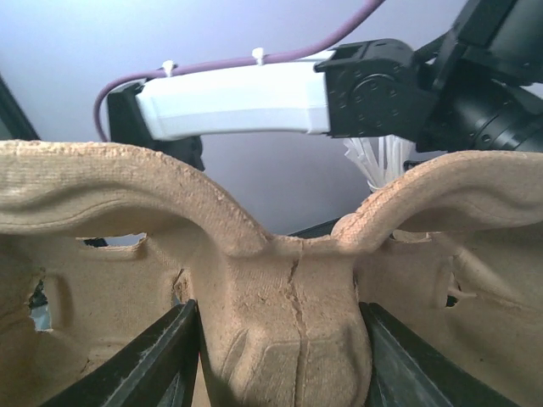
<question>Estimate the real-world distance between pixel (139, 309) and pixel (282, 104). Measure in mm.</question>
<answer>It's about 198 mm.</answer>
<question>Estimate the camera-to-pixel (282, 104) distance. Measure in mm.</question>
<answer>About 264 mm.</answer>
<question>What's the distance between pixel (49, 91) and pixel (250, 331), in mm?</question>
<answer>Around 690 mm.</answer>
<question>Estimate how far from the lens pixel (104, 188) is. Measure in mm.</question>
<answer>73 mm.</answer>
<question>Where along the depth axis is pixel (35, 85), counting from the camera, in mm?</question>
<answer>I'd say 585 mm.</answer>
